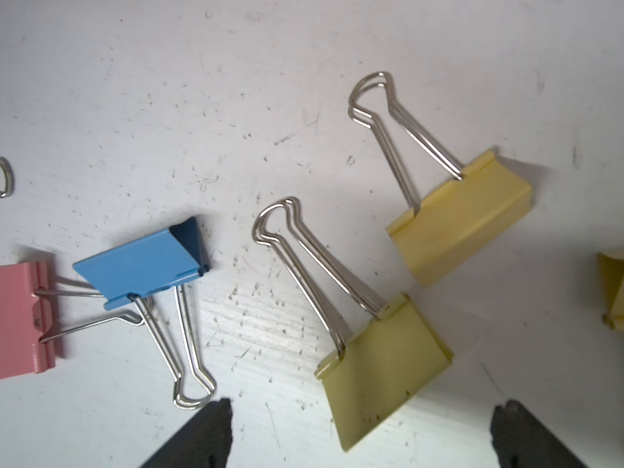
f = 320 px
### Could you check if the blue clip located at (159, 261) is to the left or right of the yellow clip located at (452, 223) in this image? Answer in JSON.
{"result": "left"}

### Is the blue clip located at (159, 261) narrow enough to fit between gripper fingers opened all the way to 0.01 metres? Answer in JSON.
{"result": false}

